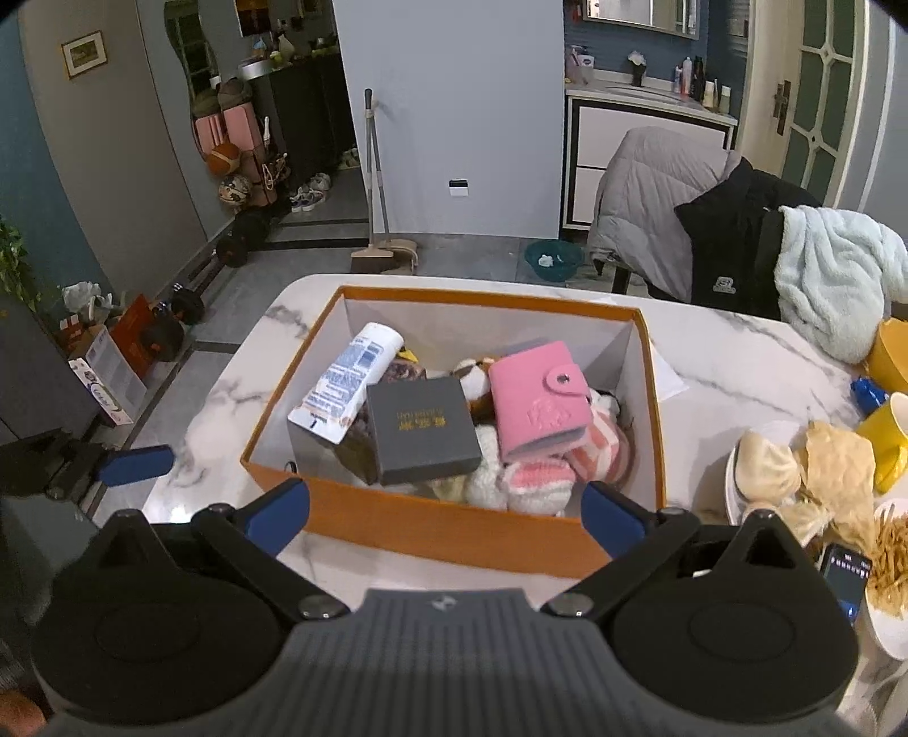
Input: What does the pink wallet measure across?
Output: 0.078 metres
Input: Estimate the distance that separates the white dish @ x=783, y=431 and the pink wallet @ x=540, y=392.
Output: 0.285 metres
